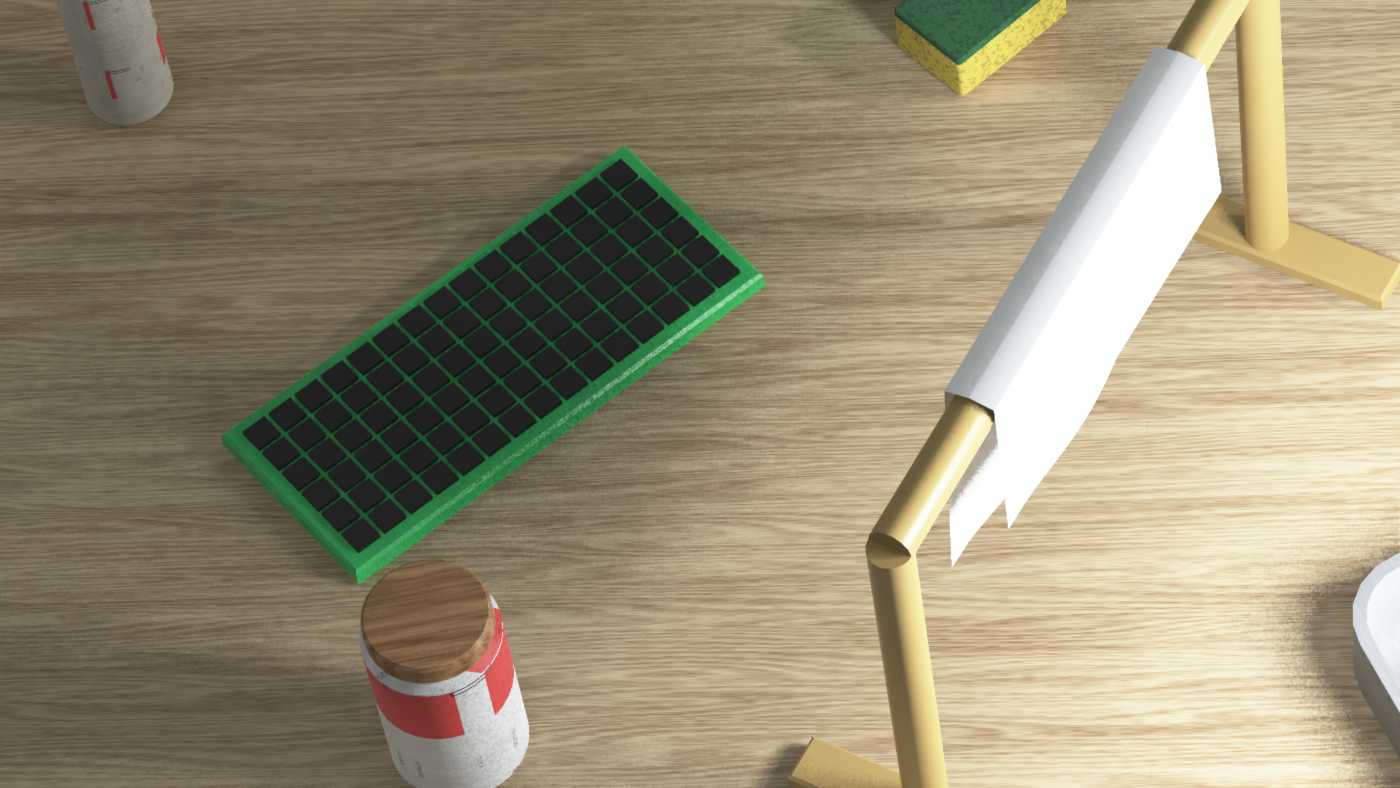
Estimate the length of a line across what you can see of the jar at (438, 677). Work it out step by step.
True span ≈ 7.7 cm
Edge pixels: (374, 694), (511, 659)
Span in the image = √((511 - 374)² + (694 - 659)²) = 141 px
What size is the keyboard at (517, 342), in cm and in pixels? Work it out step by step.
True span ≈ 30.2 cm
Edge pixels: (288, 511), (694, 212)
Span in the image = √((694 - 288)² + (511 - 212)²) = 504 px
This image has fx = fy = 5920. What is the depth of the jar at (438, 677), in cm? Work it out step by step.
Depth = focal length × true span / span in the image = 5920 × 7.7 / 141 = 323.3 cm
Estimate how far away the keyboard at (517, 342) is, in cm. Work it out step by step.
Depth = focal length × true span / span in the image = 5920 × 30.2 / 504 = 354.7 cm
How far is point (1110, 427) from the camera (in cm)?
336.7
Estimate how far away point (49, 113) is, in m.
3.57
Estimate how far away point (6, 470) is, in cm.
343.1
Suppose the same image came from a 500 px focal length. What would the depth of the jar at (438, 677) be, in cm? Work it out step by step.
Depth = focal length × true span / span in the image = 500 × 7.7 / 141 = 27.3 cm
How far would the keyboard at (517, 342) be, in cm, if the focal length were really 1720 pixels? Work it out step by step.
Depth = focal length × true span / span in the image = 1720 × 30.2 / 504 = 103.1 cm
